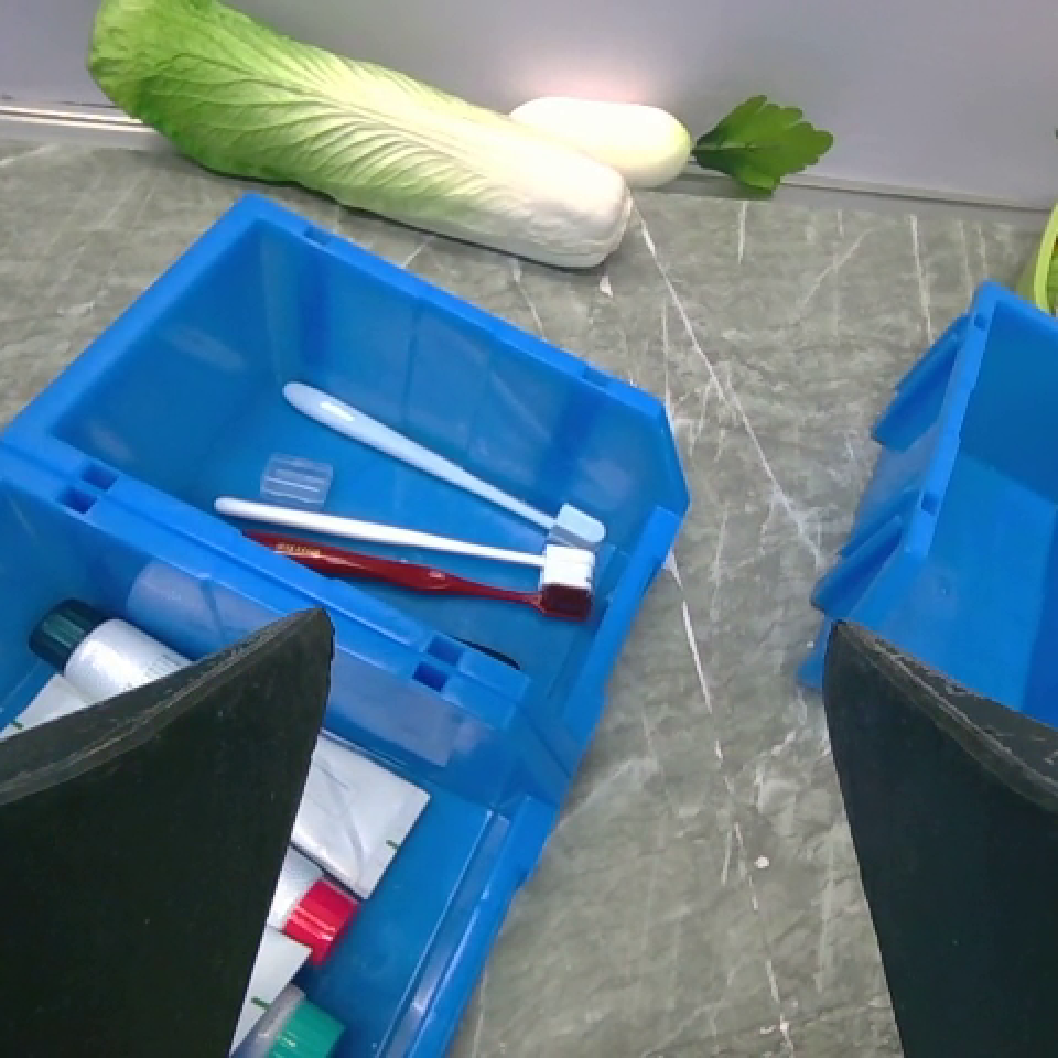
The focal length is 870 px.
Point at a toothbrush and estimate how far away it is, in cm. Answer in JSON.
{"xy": [571, 527], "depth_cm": 44.2}
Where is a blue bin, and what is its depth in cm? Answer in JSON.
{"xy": [91, 497], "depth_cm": 29.5}
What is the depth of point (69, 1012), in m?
0.080
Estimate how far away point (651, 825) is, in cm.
40.8
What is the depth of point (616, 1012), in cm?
36.7
